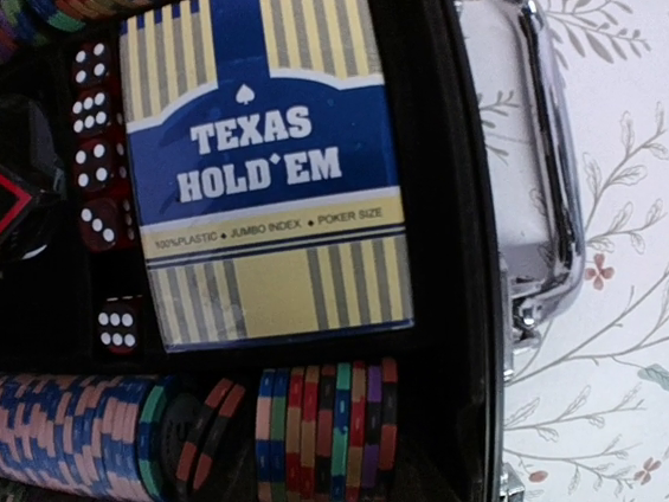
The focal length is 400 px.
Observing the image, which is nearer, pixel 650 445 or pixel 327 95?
pixel 327 95

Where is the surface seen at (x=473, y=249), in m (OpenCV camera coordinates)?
(0.028, 0.000, 0.079)

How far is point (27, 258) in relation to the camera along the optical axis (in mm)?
114

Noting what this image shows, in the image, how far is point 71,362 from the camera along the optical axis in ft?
0.330

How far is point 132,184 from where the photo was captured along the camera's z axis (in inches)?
3.65

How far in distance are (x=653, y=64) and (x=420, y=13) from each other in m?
0.109

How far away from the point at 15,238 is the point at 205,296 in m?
0.077

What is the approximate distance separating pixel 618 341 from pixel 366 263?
0.340 ft

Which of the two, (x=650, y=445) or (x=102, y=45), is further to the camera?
(x=650, y=445)

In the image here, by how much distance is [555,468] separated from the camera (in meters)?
0.124

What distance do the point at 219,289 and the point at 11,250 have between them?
8.5cm

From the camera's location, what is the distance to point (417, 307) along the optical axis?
0.095m

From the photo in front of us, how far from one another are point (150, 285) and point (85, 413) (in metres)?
0.040

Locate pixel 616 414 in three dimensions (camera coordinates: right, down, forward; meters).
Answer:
(0.109, 0.063, 0.122)

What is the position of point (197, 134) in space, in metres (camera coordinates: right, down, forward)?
(-0.033, -0.028, 0.090)

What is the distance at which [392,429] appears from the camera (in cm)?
8.5

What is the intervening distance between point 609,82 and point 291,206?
0.119m

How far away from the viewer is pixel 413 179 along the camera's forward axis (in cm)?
9.0

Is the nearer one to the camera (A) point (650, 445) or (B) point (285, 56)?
(B) point (285, 56)

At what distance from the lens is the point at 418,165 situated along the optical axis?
0.291 ft

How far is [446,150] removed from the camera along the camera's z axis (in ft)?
0.259
